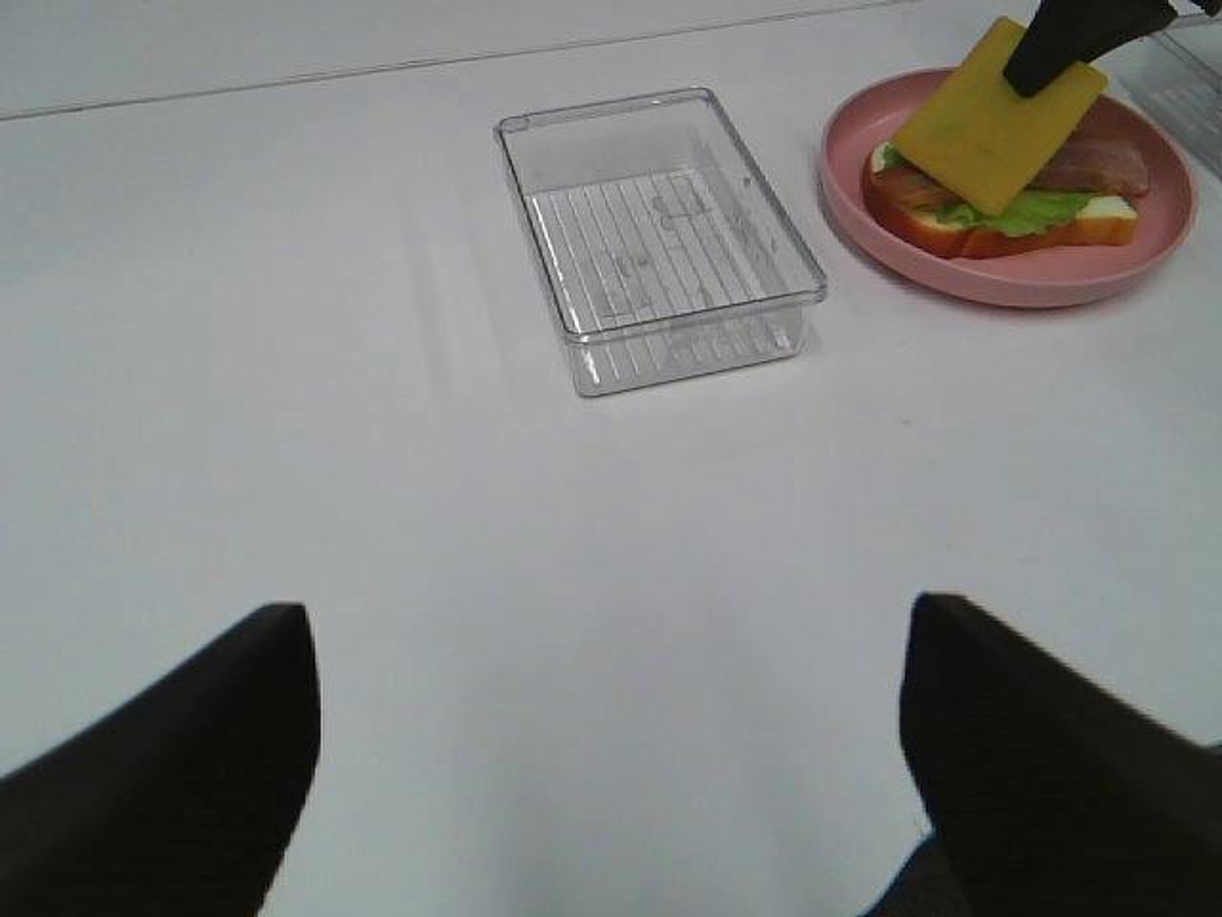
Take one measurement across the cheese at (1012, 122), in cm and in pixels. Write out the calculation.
Real size ~ 7.0 cm
Edges: (953, 73), (1050, 154)
Apparent size = sqrt((1050 - 953)**2 + (154 - 73)**2) = 126 px
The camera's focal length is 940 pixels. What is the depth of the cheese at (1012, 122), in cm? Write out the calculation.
Distance = focal length * real size / apparent size = 940 * 7.0 / 126 = 52.2 cm
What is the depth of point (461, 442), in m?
0.457
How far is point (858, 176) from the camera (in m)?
0.582
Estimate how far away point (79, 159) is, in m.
0.607
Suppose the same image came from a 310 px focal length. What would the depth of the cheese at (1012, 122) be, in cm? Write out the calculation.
Distance = focal length * real size / apparent size = 310 * 7.0 / 126 = 17.2 cm
